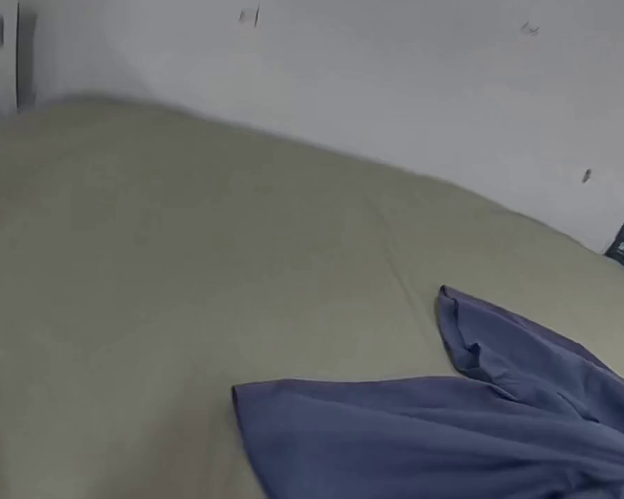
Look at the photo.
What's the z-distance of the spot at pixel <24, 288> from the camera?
29.8 centimetres

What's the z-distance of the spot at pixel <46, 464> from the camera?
18.1 centimetres

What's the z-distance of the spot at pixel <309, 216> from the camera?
54.9 centimetres

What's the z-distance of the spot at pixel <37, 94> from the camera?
94.6 centimetres

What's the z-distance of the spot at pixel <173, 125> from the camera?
78.0 centimetres

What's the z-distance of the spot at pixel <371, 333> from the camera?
36.8 centimetres

